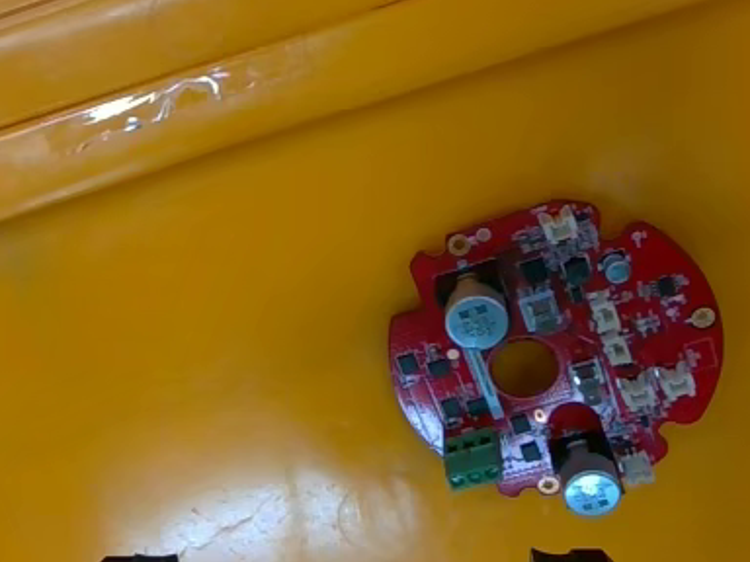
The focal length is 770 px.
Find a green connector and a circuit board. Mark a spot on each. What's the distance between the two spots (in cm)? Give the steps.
Green connector: at (477, 457), depth ≈ 21.6 cm
Circuit board: at (631, 336), depth ≈ 20.9 cm
Gap in the image plane ≈ 5.4 cm
Depth gap = 21.6 - 20.9 = 0.7 cm
Distance = √(gap in the image plane² + depth gap²) = √(5.4² + 0.7²) = 5.4 cm
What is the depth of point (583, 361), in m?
0.21
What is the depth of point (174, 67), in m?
0.18
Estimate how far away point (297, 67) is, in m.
0.18
